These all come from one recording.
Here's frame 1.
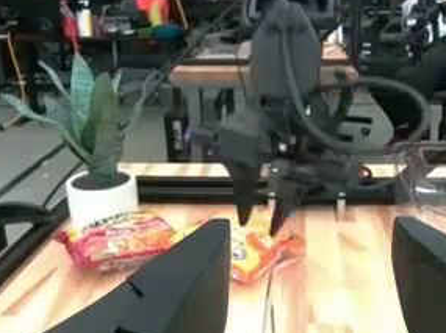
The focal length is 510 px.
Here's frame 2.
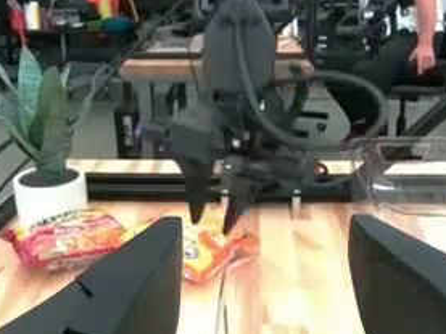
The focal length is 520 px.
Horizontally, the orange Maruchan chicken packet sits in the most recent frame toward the left.
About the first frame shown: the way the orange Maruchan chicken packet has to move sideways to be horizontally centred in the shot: right.
